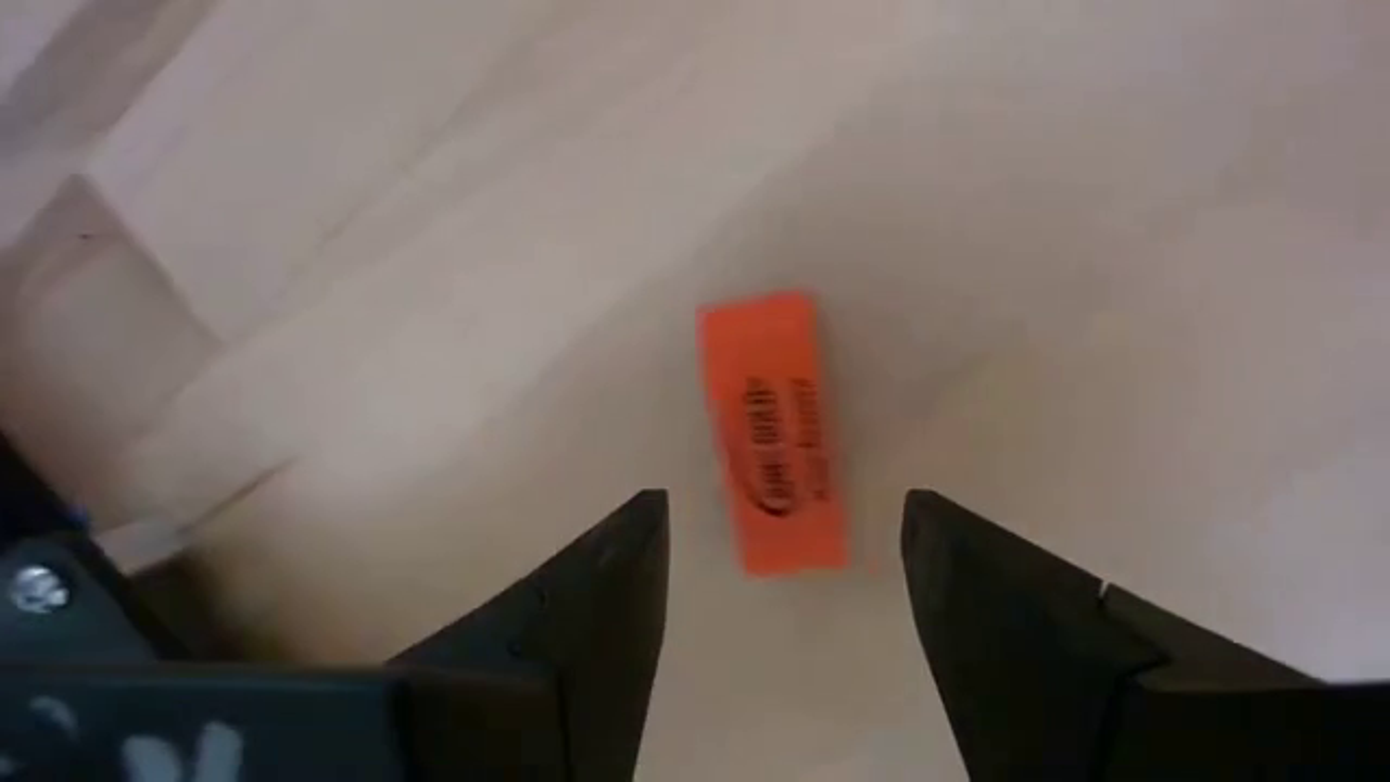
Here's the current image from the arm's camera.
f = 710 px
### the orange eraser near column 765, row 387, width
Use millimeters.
19 mm

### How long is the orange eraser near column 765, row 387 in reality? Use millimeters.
49 mm

